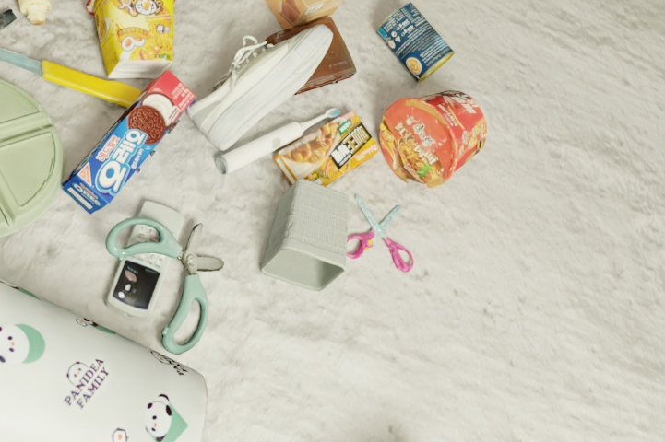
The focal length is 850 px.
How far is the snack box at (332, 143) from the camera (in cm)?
122.2
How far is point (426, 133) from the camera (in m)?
1.199
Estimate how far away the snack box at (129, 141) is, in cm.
108.8
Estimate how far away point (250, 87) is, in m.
1.150
